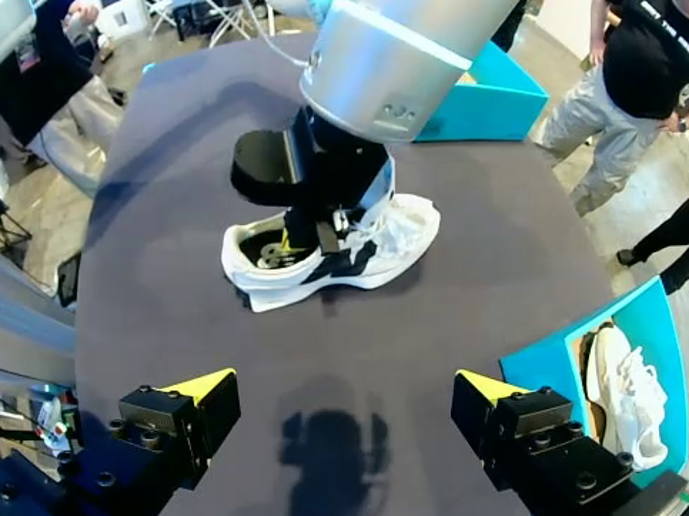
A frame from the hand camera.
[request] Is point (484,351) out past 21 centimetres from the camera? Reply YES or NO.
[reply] YES
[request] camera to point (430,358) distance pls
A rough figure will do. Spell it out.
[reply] Thirty-seven centimetres
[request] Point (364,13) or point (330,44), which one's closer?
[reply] Point (364,13)
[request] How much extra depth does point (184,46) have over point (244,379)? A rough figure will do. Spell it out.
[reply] One hundred eighty-eight centimetres
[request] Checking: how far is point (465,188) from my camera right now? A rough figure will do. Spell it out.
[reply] Forty-nine centimetres
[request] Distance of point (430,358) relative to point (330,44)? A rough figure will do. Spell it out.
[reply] Thirty-six centimetres
